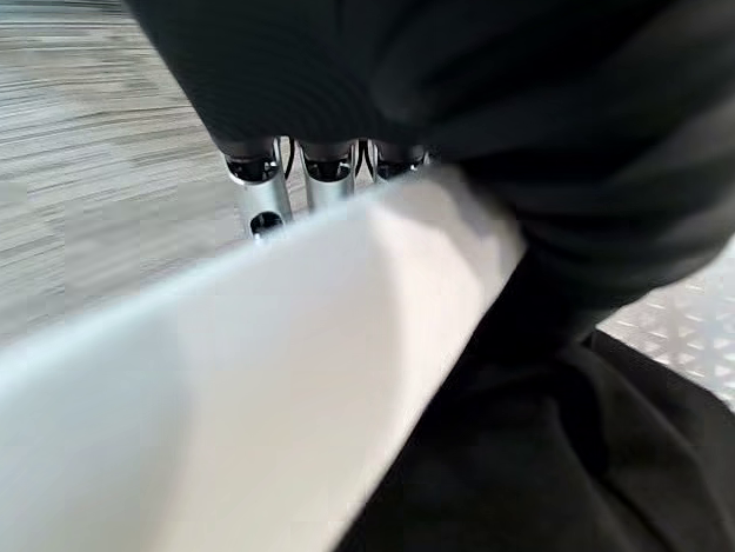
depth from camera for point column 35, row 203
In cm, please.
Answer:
60.2
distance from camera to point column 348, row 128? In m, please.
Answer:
0.080
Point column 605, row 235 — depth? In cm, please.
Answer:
7.0
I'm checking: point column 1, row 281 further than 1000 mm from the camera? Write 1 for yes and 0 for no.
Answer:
0
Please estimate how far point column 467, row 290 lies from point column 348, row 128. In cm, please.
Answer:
4.2
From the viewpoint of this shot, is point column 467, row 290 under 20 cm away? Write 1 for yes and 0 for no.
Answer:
1
